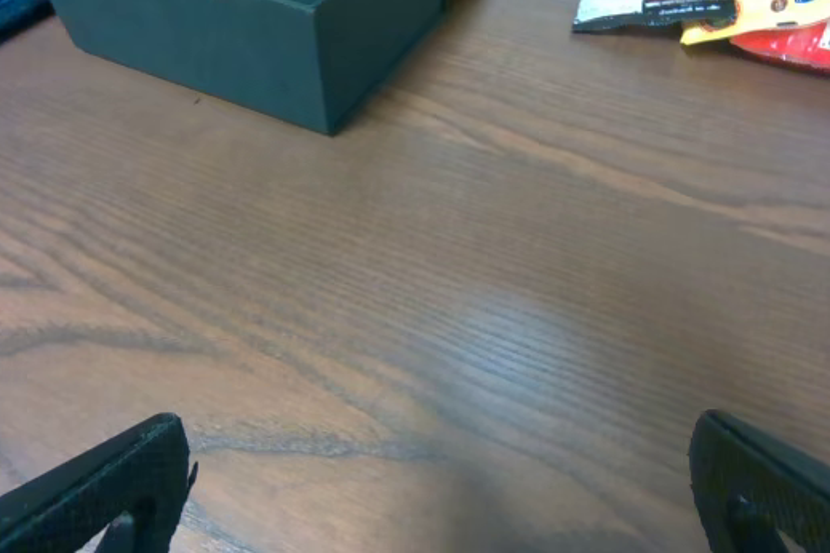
Prompt: Does the claw lie to the left of the Oreo packet at (645, 7) here? Reply YES or NO.
Response: YES

Prompt: Do your fingertips sit left of the yellow packet at (782, 2)? Reply YES or NO.
Response: YES

Prompt: Can you tell me whether the gripper should move up or down in the image to get away from the Oreo packet at (645, 7)?
Response: Down

